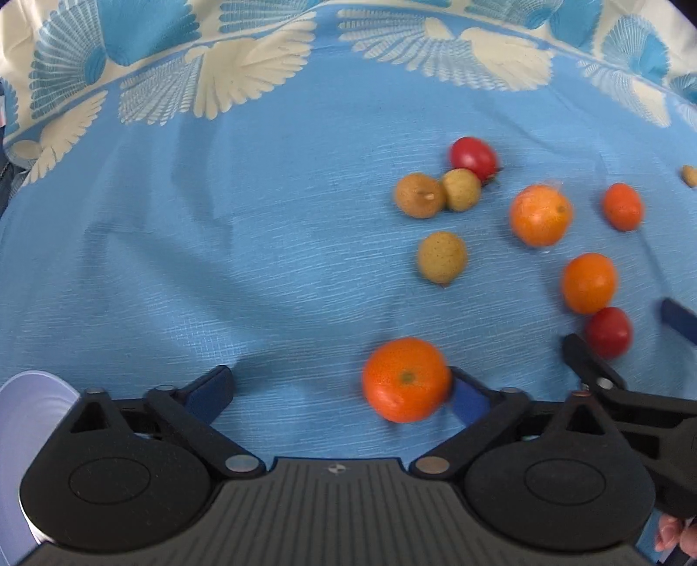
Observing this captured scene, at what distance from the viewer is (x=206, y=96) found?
0.761 feet

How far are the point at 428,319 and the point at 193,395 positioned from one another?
0.112m

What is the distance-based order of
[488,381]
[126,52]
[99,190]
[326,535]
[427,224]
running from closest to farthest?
[326,535], [488,381], [427,224], [99,190], [126,52]

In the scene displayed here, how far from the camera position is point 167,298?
165 mm

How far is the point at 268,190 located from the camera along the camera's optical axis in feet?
0.633

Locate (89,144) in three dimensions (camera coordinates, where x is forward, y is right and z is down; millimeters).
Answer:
(243, -270, -158)

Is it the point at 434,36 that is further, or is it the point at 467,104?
the point at 434,36

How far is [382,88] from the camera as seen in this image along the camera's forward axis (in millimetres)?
231

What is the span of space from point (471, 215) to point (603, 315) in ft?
0.323

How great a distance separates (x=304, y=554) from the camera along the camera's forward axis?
37 millimetres

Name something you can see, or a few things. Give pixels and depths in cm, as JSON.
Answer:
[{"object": "round orange mandarin", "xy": [405, 379], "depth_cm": 12.2}]

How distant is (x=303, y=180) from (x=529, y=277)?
0.484 ft

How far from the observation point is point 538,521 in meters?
0.038

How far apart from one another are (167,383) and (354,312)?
0.343 feet

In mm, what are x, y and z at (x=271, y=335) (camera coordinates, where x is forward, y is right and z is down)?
(154, -33, 22)

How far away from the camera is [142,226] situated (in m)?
0.186

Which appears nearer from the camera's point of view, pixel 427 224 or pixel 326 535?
pixel 326 535

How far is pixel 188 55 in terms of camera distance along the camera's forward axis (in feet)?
0.861
